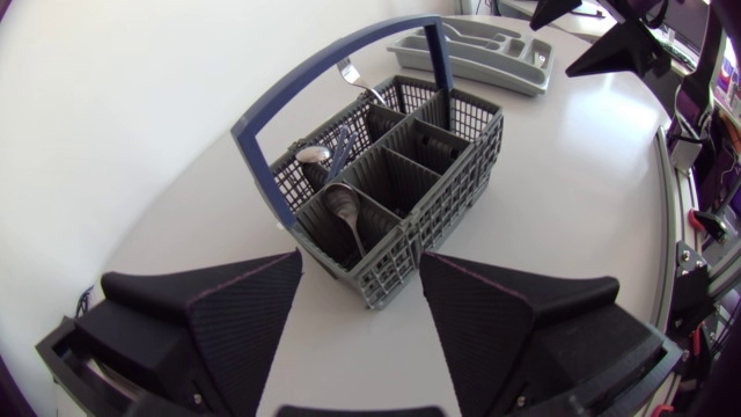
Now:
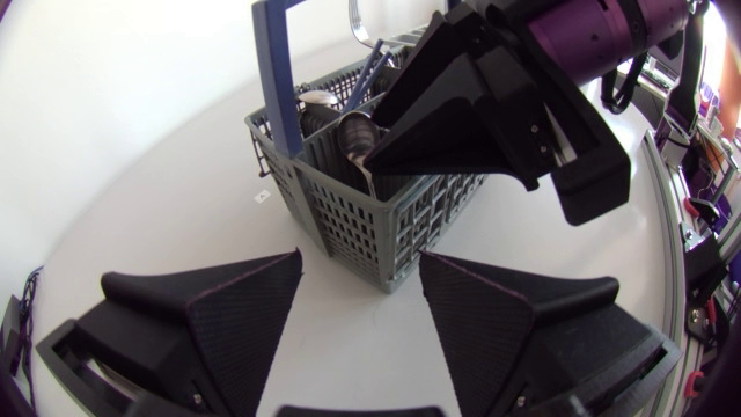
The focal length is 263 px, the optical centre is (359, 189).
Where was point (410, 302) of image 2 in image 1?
[402, 315]
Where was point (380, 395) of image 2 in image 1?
[369, 387]
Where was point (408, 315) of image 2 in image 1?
[394, 327]
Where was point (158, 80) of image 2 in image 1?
[178, 111]
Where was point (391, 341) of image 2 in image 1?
[380, 346]
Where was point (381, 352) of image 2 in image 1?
[372, 355]
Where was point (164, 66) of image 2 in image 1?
[182, 98]
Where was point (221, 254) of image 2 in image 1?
hidden
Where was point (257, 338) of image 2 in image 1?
on the gripper
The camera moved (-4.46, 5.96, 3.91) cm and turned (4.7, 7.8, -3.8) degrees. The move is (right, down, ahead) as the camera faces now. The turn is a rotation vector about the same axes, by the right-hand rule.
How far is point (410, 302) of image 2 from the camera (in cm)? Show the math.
In image 1: (402, 315)
Lens distortion: too large to triangulate
Depth ≈ 19.5 cm
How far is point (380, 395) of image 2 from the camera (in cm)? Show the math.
In image 1: (369, 387)
Lens distortion: too large to triangulate
Depth ≈ 14.4 cm
